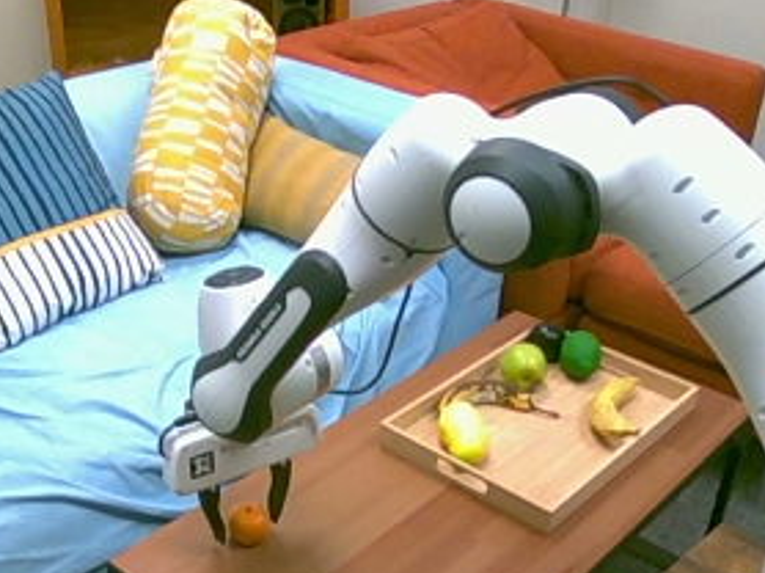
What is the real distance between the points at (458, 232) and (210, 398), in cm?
30.4
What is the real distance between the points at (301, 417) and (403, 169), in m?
0.445
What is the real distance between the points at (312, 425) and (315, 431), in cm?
1.0
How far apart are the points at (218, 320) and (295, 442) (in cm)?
21.5
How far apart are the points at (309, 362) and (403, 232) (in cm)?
21.6
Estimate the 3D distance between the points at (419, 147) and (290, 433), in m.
0.483
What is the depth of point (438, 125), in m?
0.911
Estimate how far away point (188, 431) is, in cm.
125.7
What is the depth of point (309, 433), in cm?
134.0
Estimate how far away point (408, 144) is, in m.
0.931
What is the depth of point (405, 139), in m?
0.934
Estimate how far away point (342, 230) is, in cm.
99.2
